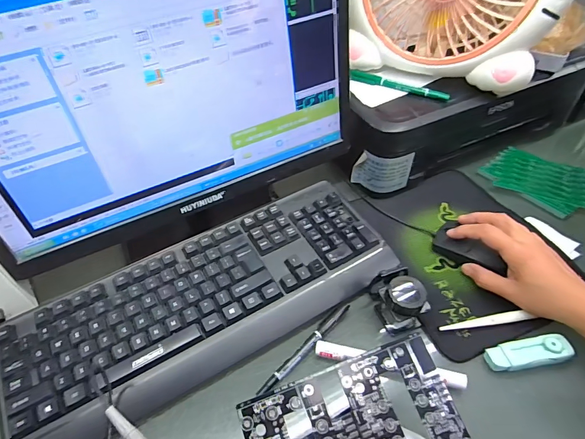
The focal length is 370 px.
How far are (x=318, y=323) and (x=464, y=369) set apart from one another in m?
0.15

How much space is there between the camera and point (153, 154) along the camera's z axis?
392mm

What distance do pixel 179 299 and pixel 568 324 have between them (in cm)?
39.5

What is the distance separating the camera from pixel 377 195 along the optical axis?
563 mm

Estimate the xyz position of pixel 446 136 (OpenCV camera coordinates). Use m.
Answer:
(0.207, -0.112, 0.520)

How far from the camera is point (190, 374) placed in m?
0.37

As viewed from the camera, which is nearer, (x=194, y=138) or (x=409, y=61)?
(x=194, y=138)

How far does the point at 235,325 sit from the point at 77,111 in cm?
26.2

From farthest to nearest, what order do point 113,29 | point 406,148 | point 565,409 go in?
1. point 406,148
2. point 565,409
3. point 113,29

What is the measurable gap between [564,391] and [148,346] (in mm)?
400

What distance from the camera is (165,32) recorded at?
34.1cm

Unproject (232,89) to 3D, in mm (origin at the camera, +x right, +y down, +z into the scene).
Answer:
(-67, -142, 403)

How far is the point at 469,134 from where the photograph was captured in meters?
0.56

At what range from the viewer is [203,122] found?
0.41 meters

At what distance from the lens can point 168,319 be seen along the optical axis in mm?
388

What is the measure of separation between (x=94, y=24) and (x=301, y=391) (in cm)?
35.0

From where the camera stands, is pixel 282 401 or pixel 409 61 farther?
pixel 409 61

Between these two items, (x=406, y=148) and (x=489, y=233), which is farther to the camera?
(x=406, y=148)

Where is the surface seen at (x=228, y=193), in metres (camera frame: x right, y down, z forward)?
(-0.082, -0.033, 0.462)

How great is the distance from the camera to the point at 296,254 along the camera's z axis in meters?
0.45

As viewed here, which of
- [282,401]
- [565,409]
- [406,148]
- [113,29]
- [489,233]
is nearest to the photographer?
[282,401]

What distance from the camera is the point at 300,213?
48.0 centimetres

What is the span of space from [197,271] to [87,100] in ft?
0.69
